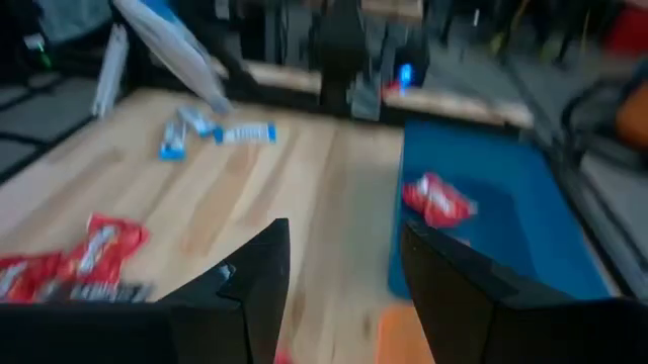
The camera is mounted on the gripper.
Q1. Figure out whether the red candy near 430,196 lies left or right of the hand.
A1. right

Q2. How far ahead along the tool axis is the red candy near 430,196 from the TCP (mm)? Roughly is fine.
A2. 293

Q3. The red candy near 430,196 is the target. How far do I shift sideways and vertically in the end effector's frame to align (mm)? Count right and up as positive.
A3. (127, -113)

